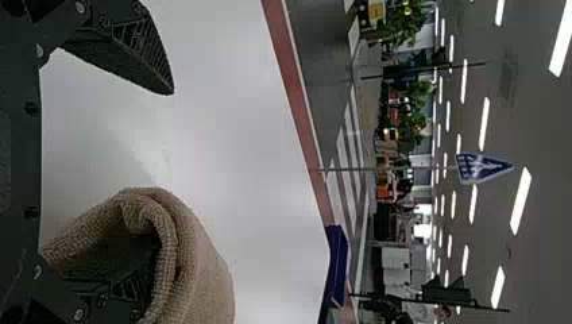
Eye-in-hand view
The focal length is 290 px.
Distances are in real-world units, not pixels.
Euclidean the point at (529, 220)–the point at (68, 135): 5.67 m
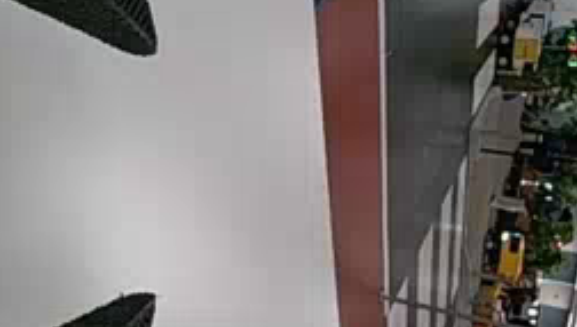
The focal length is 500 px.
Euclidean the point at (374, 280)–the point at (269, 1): 3.46 m
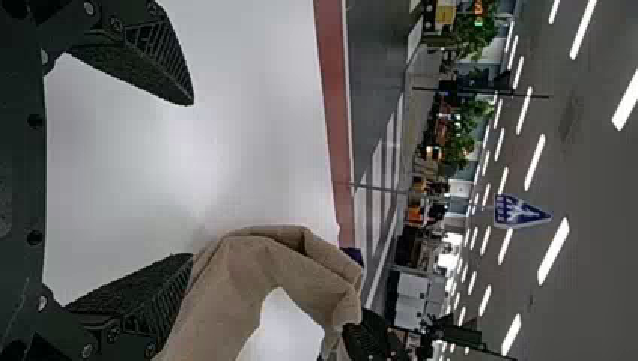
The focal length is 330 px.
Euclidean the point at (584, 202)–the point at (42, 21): 5.33 m
